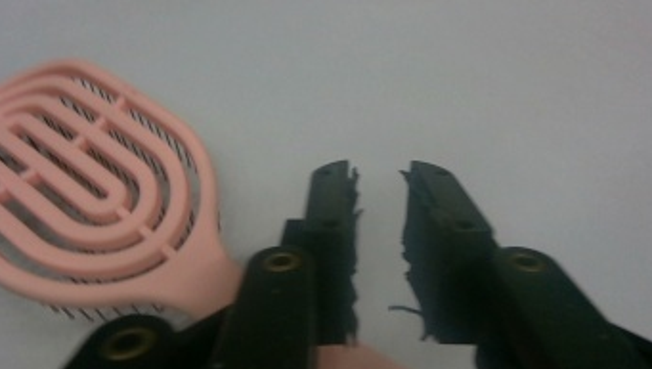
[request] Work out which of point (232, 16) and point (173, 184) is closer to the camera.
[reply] Point (173, 184), I think.
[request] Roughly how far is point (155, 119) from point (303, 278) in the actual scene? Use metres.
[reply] Roughly 0.108 m.
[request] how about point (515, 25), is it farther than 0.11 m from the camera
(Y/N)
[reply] Y.
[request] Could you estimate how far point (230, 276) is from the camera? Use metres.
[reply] Point (230, 276) sits about 0.118 m away.
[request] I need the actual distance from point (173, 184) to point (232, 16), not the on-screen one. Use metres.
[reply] I get 0.139 m.
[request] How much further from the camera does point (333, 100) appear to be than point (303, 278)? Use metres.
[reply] Something like 0.136 m.
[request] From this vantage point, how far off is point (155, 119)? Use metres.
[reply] Around 0.152 m.
